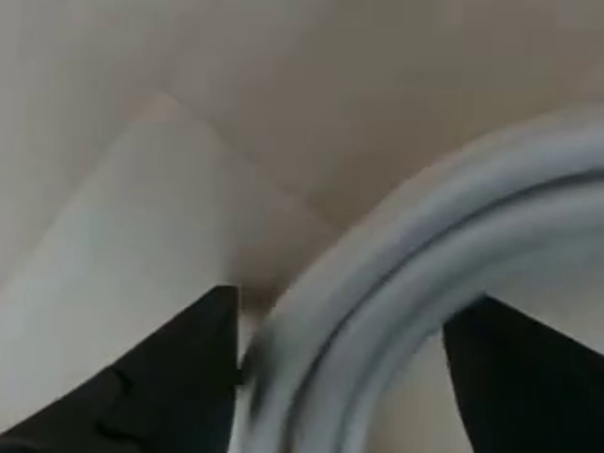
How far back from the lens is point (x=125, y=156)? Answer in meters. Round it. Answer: 0.10
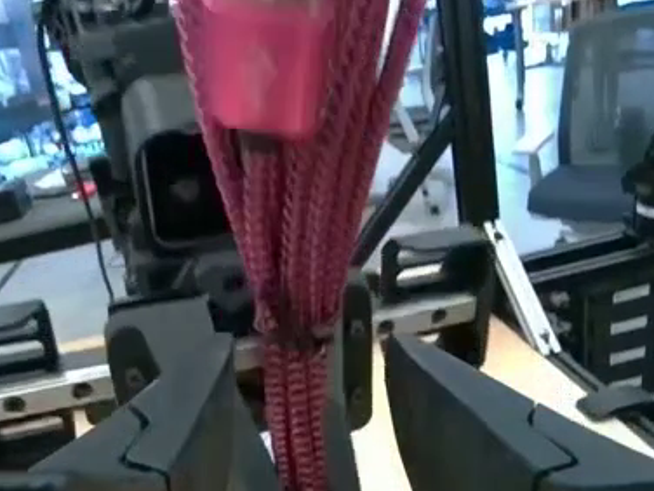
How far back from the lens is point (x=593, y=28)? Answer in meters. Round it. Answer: 2.49
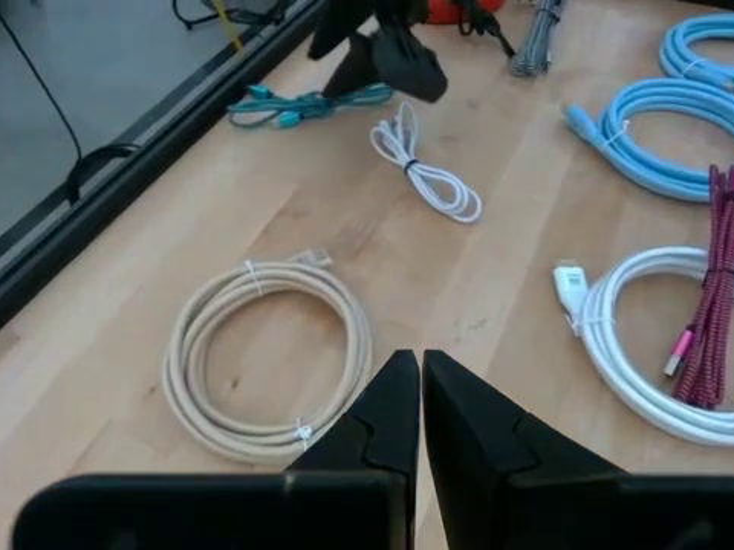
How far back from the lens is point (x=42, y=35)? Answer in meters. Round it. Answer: 2.31
